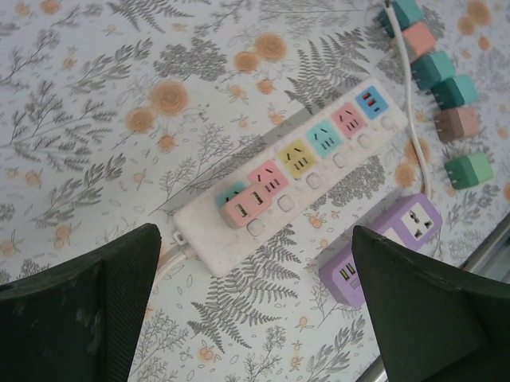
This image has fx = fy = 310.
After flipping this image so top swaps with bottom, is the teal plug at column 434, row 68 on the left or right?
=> right
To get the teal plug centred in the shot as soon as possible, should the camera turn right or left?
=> right
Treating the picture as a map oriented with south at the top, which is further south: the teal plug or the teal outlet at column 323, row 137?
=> the teal plug
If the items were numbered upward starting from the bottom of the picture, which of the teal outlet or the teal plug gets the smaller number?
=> the teal outlet
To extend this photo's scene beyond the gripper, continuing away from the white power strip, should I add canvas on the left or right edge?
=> left
